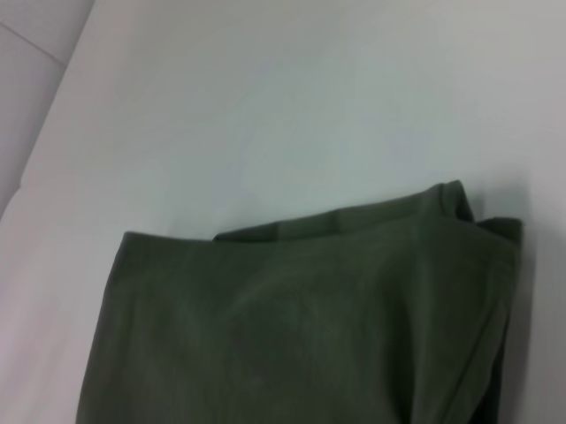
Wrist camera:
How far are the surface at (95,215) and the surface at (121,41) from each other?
Roughly 0.30 meters.
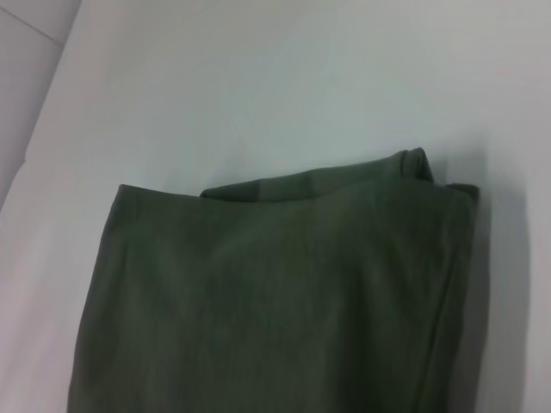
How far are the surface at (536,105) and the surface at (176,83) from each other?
Roughly 0.36 meters.
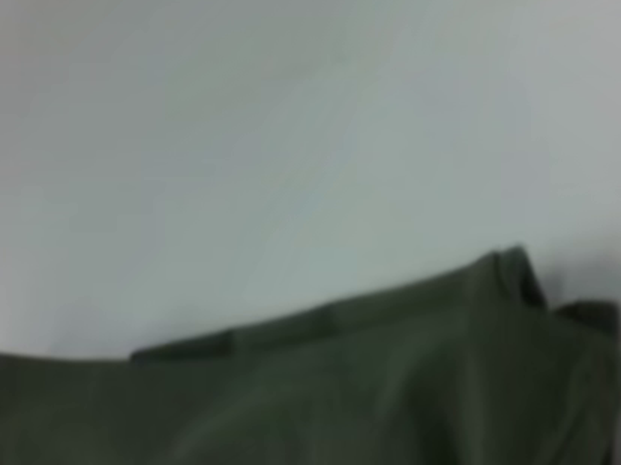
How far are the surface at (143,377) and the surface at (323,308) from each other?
Roughly 0.08 meters.
